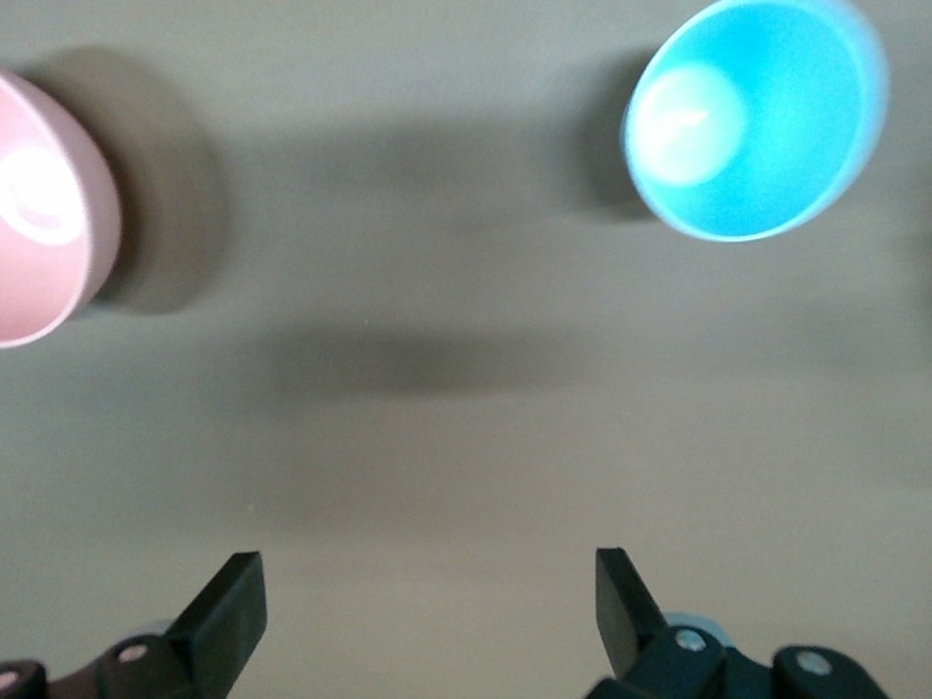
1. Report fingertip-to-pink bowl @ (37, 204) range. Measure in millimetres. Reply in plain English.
Straight-line range from the fingertips to the pink bowl @ (37, 204): 296 millimeters.
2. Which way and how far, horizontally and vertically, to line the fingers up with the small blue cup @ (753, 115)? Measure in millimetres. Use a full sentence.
In the plane at right angles to the fingers, the tool must move to align with the small blue cup @ (753, 115) by 134 millimeters to the right and 152 millimeters up.
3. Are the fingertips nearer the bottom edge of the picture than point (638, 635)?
No.
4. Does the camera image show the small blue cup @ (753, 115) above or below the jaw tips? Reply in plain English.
In the camera image, the small blue cup @ (753, 115) is above the jaw tips.
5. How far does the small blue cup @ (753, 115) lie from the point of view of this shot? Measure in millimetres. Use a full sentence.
The camera sees the small blue cup @ (753, 115) at a depth of 241 millimeters.
